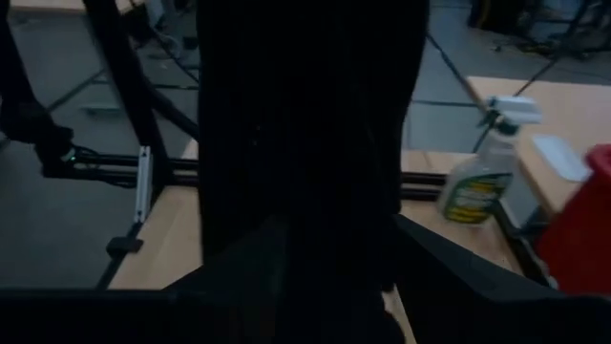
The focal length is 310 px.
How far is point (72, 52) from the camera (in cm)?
306.4
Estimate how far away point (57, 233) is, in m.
1.529
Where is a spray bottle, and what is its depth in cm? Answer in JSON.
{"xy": [480, 178], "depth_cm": 55.1}
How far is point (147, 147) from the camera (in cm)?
61.8
